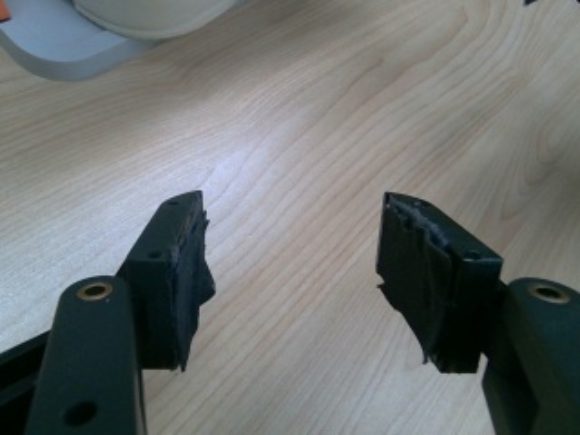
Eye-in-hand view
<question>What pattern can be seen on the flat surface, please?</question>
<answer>It has a wood-grain pattern of flowing, curved lines.</answer>
<question>In this picture, how far from the camera is the spot at pixel (249,82) (millimetres)? Just the number.</question>
<answer>214</answer>
<question>How far off is the spot at pixel (57,87) from whoever took this picture (millimetres)? Just the number.</question>
<answer>165</answer>
<question>i need the depth for the table at (305,136)
(in millimetres) Just the number.</question>
<answer>216</answer>
<question>Tell me how far it is between the table at (305,136) and the spot at pixel (265,283). (in millimetres) Just the number.</question>
<answer>87</answer>
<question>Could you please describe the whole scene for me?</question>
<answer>A robot gripper's two dark jaws are open above a light wood-look surface, with nothing held between them. At the top left, part of a grey object with a cream-coloured item on it is visible. A small dark object just enters the view at the top right.</answer>
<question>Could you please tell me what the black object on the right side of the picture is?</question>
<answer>It is one of the gripper's jaws.</answer>
